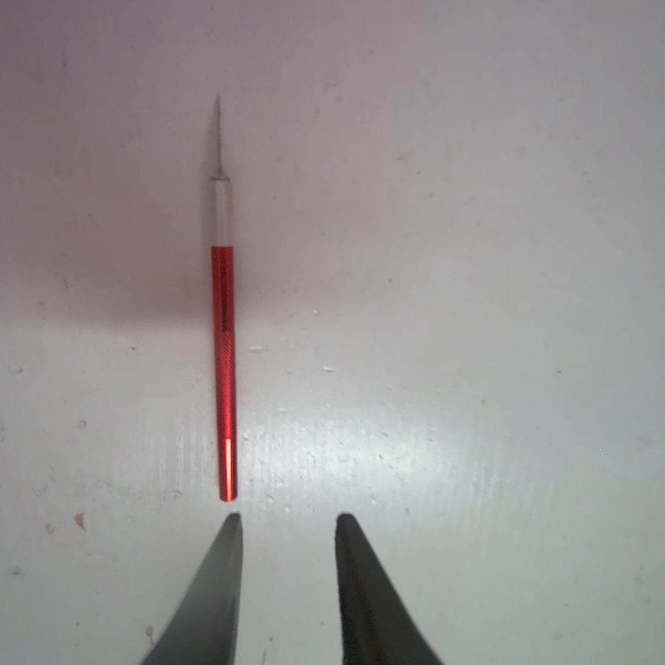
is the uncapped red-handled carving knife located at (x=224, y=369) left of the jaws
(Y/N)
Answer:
Y
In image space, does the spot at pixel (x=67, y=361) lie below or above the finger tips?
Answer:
Above.
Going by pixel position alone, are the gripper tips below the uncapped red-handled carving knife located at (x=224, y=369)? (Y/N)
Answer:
Y.
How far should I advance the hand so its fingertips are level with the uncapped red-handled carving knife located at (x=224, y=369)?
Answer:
2.1 inches.
